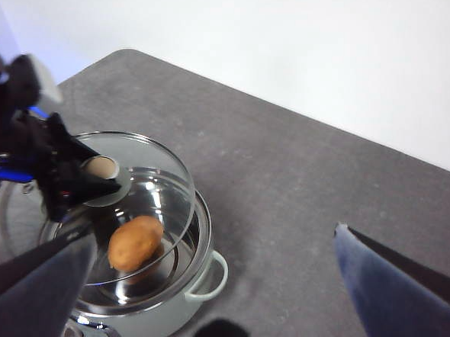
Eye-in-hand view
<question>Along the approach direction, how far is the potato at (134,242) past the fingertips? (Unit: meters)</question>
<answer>About 0.315 m.</answer>
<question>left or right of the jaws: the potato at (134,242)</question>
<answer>Left.</answer>
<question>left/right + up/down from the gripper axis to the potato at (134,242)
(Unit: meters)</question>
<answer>0.118 m left, 0.216 m down.</answer>
